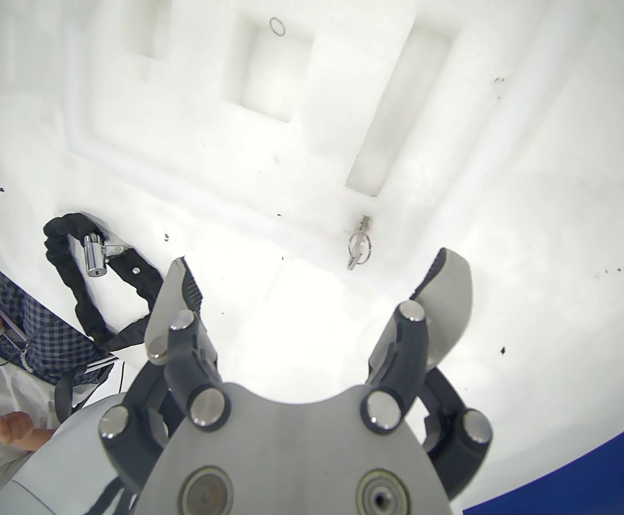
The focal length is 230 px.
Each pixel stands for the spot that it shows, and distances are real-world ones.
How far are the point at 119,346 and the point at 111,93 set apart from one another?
1.122 feet

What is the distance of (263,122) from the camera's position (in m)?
0.15

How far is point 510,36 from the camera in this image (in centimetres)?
9.7

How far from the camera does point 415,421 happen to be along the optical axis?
26.1cm

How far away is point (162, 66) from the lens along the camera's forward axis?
151 millimetres

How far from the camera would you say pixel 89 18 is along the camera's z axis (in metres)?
0.14

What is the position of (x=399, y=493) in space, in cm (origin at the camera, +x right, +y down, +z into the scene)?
(2.0, 5.1, 4.4)

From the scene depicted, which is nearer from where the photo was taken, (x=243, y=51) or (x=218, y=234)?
(x=243, y=51)

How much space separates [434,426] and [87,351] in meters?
0.94

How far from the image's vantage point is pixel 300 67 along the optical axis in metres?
0.13

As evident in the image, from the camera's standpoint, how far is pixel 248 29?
0.13 metres

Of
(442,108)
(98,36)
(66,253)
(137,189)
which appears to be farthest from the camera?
(66,253)

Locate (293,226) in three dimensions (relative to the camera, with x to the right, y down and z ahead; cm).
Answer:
(-0.8, -1.5, 16.8)

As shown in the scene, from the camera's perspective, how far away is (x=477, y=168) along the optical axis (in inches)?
4.89

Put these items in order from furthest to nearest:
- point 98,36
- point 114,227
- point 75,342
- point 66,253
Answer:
point 75,342 > point 66,253 > point 114,227 > point 98,36

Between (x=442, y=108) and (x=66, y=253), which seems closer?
(x=442, y=108)

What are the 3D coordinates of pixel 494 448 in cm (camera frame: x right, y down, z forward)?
(22.8, 23.9, 24.5)

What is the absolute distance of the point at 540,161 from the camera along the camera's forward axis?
13.8 centimetres

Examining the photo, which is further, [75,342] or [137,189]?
[75,342]

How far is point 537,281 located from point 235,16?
281 mm

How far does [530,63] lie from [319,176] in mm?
124

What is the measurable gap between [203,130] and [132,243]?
0.621 feet

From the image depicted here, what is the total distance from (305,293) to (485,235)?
0.16 meters
